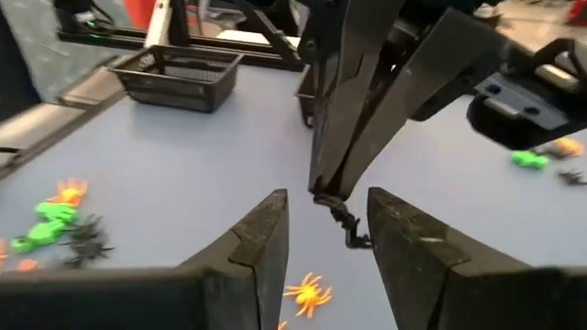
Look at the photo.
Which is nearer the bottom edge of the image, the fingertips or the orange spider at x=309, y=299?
the orange spider at x=309, y=299
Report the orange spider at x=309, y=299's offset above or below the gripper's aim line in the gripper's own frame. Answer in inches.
5in down
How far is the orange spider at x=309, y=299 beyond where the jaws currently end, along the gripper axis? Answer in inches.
3in
